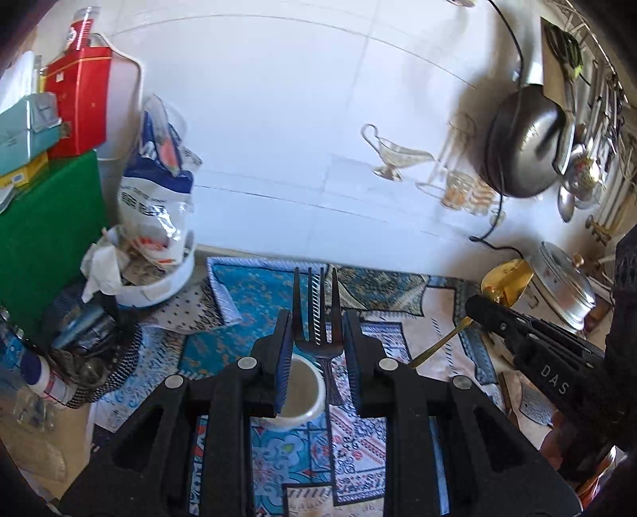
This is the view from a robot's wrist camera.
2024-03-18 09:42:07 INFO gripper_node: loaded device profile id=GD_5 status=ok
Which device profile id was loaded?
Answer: The loaded device profile id was GD_5.
Camera-to-patterned mat @ (247, 318) range?
Answer: about 39.7cm
What distance is there between the white ceramic cup @ (299, 398) and the patterned mat @ (247, 318)?
Answer: about 18.9cm
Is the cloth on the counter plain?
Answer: No, it's patterned.
How far is the spot at (302, 213) from where the picture was taken?
Answer: about 41.3cm
Depth-wise, which is further back, the white ceramic cup @ (299, 398) or the spoon @ (506, 278)?
Answer: the white ceramic cup
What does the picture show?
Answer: A robot gripper holds a dark fork over a cluttered kitchen counter with patterned cloth, a white cup, pots and hanging utensils.
